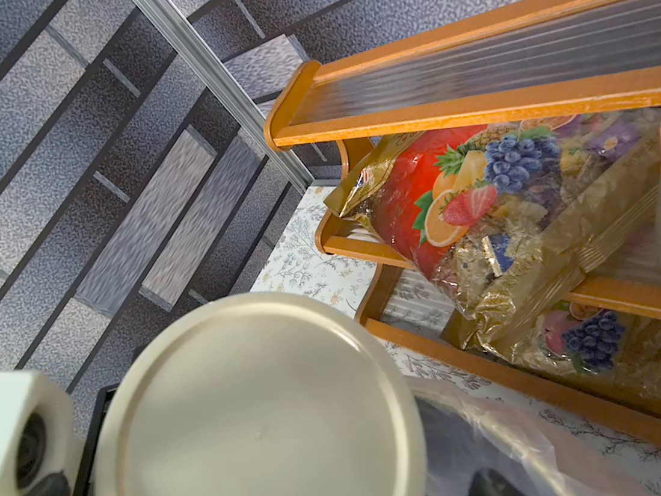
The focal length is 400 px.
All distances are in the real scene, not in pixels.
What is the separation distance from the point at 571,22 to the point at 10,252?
69.5 centimetres

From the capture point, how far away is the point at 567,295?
0.329m

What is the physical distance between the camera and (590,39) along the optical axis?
0.272m

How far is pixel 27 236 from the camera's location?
0.556 metres

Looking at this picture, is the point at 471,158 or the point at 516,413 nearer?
the point at 516,413

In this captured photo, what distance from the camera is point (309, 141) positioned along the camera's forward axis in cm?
40.2

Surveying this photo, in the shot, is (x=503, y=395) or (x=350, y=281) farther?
(x=350, y=281)

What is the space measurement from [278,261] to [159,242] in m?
0.237

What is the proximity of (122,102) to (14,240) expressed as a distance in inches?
10.70

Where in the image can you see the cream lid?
(264,456)

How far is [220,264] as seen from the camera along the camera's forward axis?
82.3cm

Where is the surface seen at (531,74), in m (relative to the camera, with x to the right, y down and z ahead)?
(0.122, -0.100, 0.281)

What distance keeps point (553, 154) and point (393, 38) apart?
288mm

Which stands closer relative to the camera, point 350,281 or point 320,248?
point 320,248

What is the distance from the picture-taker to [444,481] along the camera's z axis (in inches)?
10.82

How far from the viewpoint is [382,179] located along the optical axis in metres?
0.452

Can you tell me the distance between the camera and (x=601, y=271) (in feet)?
1.083

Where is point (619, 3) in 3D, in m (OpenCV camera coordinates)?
(0.166, -0.133, 0.275)
